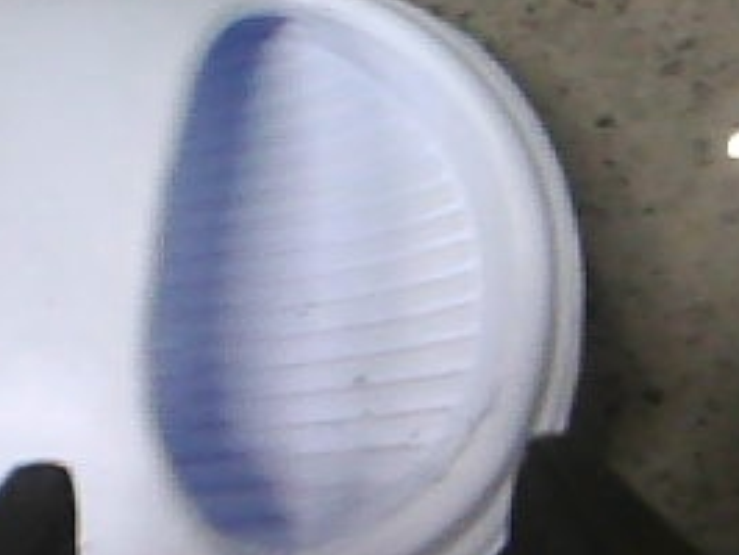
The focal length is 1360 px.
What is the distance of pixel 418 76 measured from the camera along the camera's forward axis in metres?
0.18

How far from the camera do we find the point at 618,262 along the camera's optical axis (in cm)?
19.3

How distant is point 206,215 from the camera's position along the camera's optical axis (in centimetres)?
18.7

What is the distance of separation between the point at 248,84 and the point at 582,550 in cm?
11.1

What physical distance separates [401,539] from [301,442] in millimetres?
21

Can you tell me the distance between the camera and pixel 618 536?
0.10 m

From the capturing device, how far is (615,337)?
0.620 feet

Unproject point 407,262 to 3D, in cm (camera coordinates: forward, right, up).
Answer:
(18.1, 0.5, 0.2)

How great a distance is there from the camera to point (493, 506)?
0.530 ft

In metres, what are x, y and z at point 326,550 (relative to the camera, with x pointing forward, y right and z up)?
(0.164, -0.005, -0.032)

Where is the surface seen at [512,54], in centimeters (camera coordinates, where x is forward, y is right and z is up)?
(20.9, 2.2, 3.4)

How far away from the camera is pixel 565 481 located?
0.11 meters

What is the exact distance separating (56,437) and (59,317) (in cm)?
1.4

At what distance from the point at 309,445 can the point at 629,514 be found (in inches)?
3.10

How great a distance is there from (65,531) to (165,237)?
0.07 meters

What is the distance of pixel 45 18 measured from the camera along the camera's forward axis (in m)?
0.18

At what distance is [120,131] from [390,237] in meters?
0.04

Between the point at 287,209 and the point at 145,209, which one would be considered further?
the point at 287,209

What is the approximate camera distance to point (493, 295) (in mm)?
168

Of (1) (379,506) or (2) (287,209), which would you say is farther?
(2) (287,209)

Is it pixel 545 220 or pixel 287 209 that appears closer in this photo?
pixel 545 220
